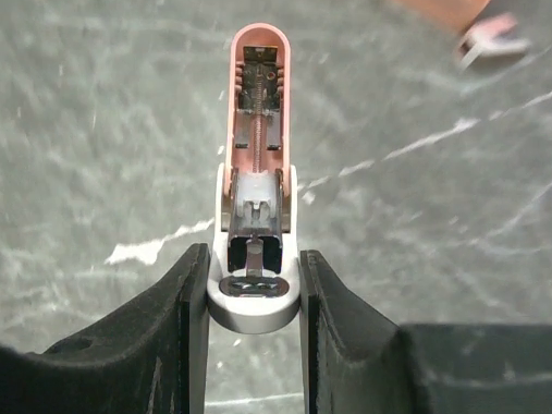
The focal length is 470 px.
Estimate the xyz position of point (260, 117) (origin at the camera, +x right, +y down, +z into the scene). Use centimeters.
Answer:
(-0.6, -3.3, 17.2)

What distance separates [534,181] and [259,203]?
0.344 meters

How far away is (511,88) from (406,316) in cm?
24.6

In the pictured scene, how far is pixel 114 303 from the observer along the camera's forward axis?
1.015ft

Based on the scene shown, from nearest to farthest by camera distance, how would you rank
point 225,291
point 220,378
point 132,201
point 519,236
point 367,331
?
1. point 367,331
2. point 225,291
3. point 220,378
4. point 132,201
5. point 519,236

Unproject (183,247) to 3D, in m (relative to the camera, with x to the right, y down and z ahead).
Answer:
(-0.064, 0.028, 0.330)

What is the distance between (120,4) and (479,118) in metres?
0.323

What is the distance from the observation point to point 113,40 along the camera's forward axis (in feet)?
1.208

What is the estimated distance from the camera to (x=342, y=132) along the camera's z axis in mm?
386

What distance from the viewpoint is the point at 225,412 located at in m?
0.303

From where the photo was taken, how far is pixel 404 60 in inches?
16.65

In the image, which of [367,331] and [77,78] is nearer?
[367,331]

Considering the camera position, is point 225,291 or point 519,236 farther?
point 519,236

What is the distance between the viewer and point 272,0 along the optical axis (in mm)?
412

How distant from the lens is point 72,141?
0.336m

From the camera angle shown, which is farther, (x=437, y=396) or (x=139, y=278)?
(x=139, y=278)

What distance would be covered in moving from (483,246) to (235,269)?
0.300 m

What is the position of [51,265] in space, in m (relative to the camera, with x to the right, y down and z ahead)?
(-0.147, 0.038, 0.308)

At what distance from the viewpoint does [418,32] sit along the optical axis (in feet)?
1.433

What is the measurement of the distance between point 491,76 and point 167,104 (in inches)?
11.78

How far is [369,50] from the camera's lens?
418 millimetres

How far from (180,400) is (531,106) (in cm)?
45.3

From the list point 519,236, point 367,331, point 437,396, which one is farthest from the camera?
point 519,236
